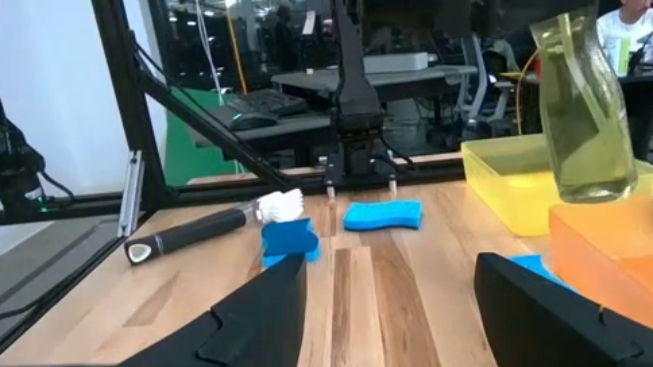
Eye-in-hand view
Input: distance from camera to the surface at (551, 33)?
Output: The depth is 34 cm.
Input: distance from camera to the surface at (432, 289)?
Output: The depth is 44 cm.
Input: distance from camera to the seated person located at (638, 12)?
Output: The depth is 277 cm.
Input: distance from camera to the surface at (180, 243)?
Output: The depth is 61 cm.
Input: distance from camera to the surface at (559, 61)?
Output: The depth is 35 cm.
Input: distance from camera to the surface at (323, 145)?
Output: The depth is 113 cm.
